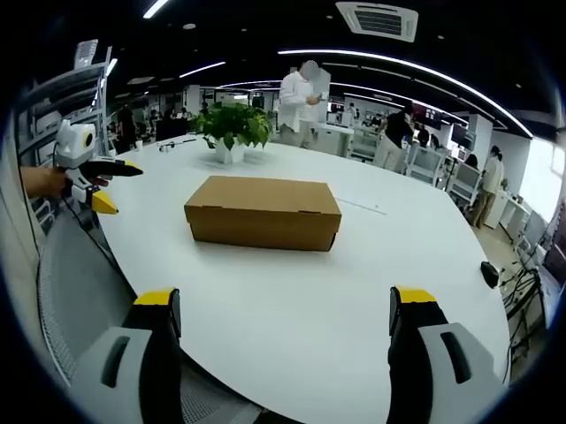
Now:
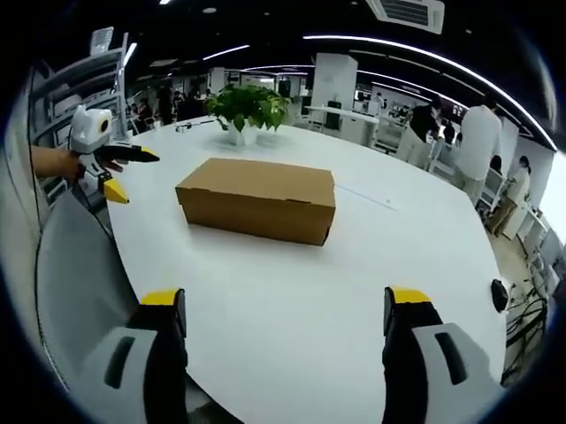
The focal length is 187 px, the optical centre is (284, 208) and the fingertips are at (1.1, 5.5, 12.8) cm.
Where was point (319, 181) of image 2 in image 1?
[321, 193]
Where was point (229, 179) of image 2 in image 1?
[237, 196]
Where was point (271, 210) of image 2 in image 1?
[280, 222]
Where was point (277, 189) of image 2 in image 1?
[286, 202]
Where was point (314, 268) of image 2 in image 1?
[321, 274]
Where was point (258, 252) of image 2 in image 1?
[270, 262]
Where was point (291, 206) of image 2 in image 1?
[300, 217]
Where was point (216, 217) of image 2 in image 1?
[225, 233]
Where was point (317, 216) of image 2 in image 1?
[324, 224]
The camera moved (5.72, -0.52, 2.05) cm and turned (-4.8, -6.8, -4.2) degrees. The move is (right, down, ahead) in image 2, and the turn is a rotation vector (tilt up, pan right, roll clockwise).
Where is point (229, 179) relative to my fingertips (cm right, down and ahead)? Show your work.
In image 1: (237, 196)
Lens distortion: small
Corrected for the turn = (237, 196) rotated by (4.8, 6.8, 4.2) degrees = (261, 178)
Parallax in x = 261 − 229 = 32 px
Pixels from centre = 261 − 284 = -23 px
Depth = (focal length × move right − pixels from centre × move ahead) ÷ parallax = (187 × 5.72 − (-23) × 2.05) ÷ 32 = (1069.64 − (-47.15)) ÷ 32 = 1116.79 ÷ 32 = 34.9 cm
Right of the camera ≈ -10.6 cm
Down from the camera ≈ -5.7 cm
From the fingertips = (right, down, depth) − fingertips = (-10.6, -5.7, 34.9) − (1.1, 5.5, 12.8) = (-11.7, -11.2, 22.1) cm
Would the fingertips close on that exact spot? no
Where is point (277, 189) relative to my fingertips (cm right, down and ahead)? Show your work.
In image 1: (286, 202)
Lens distortion: small
Corrected for the turn = (286, 202) rotated by (4.8, 6.8, 4.2) degrees = (309, 187)
Parallax in x = 309 − 277 = 32 px
Pixels from centre = 309 − 284 = 25 px
Depth = (focal length × move right − pixels from centre × move ahead) ÷ parallax = (187 × 5.72 − 25 × 2.05) ÷ 32 = (1069.64 − 51.25) ÷ 32 = 1018.39 ÷ 32 = 31.8 cm
Right of the camera = (x − centre x) × depth ÷ focal length = (277 − 284) × 31.8 ÷ 187 = -1.2 cm
Down from the camera = (y − centre y) × depth ÷ focal length = (189 − 208) × 31.8 ÷ 187 = -3.2 cm
From the fingertips = (right, down, depth) − fingertips = (-1.2, -3.2, 31.8) − (1.1, 5.5, 12.8) = (-2.3, -8.7, 19.0) cm
Would the fingertips close on that exact spot? no
